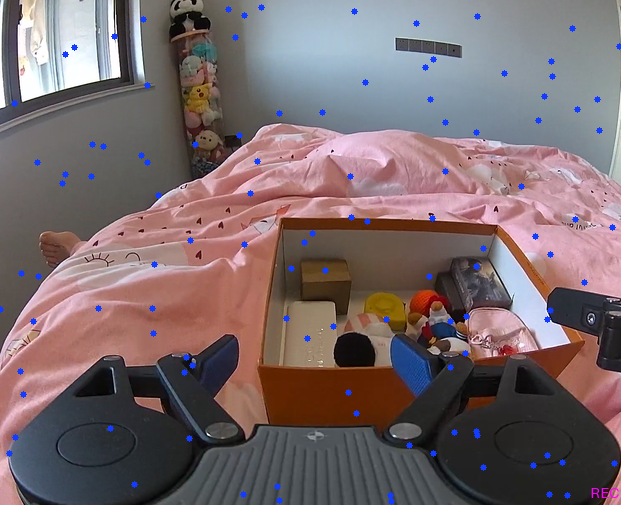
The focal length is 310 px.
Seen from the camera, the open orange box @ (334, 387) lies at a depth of 0.209 m.
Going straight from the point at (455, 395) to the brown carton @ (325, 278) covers 0.298 m.
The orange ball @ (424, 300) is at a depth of 0.361 m.
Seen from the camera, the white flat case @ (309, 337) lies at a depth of 0.333 m.
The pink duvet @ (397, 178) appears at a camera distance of 0.674 m.
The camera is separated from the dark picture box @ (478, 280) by 0.361 m.
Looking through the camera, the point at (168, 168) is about 1.802 m away.
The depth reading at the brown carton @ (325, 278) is 0.368 m.
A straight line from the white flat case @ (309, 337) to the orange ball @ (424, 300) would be 0.148 m long.
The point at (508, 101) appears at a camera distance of 1.604 m.
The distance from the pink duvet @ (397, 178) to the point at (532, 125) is 1.799 m.
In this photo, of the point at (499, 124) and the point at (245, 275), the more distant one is the point at (499, 124).
